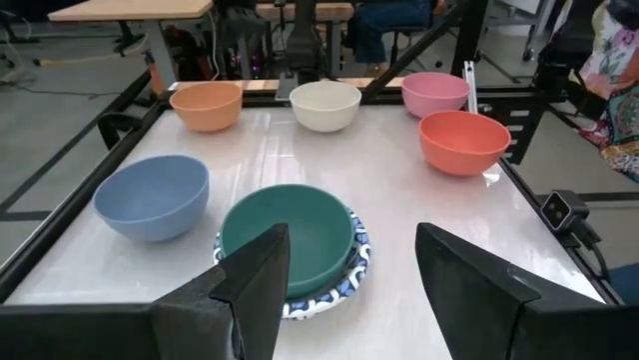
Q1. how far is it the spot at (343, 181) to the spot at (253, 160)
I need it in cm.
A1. 18.6 cm

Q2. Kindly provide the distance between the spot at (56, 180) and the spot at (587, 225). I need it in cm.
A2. 260.5 cm

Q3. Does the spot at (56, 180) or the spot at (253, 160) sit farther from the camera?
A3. the spot at (56, 180)

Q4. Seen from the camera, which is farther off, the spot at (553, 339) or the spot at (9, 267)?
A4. the spot at (9, 267)

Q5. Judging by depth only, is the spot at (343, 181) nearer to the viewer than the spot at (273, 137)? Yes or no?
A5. yes

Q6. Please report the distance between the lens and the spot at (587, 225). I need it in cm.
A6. 39.8 cm

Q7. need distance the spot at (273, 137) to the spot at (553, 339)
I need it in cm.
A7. 66.2 cm

